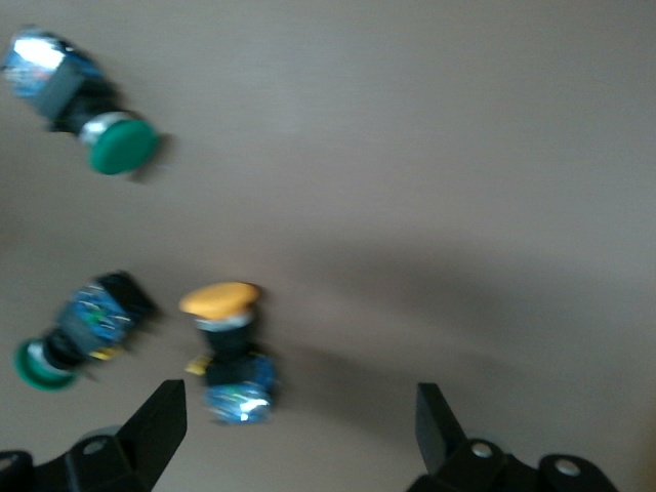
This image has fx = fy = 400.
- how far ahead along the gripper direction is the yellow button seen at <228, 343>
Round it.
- 0.06 metres
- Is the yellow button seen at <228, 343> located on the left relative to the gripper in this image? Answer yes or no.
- yes
